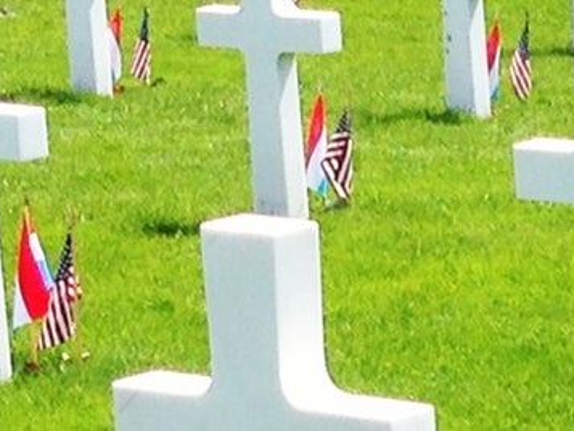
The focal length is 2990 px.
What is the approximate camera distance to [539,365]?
1119 centimetres

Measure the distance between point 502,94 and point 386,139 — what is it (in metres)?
1.90

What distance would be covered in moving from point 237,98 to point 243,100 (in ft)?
0.34

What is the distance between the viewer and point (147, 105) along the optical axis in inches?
714

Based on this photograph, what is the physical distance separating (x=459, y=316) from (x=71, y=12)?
713 centimetres

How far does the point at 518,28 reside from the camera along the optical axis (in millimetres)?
21490

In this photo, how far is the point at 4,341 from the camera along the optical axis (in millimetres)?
11340

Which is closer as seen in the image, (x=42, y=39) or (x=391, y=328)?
(x=391, y=328)

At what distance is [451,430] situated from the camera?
1024cm

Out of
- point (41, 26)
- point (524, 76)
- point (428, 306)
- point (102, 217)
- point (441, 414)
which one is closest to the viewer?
point (441, 414)

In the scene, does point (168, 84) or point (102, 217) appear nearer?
point (102, 217)

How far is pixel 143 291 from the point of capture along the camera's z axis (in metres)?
12.8

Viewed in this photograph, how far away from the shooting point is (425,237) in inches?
545

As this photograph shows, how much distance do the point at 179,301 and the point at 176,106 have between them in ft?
18.1

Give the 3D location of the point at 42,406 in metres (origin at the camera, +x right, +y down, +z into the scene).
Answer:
(-0.88, 0.69, 10.81)

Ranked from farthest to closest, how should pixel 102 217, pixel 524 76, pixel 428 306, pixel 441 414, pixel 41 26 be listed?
pixel 41 26
pixel 524 76
pixel 102 217
pixel 428 306
pixel 441 414

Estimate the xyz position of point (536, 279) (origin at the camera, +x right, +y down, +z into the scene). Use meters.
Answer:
(1.07, 0.27, 12.85)

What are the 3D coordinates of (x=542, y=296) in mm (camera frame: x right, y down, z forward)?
(1064, 338, 12485)

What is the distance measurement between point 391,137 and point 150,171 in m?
1.69

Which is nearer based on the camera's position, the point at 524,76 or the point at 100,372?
the point at 100,372

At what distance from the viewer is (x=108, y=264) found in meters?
13.4

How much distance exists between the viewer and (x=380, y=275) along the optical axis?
1303 cm

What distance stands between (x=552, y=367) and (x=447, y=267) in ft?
6.60
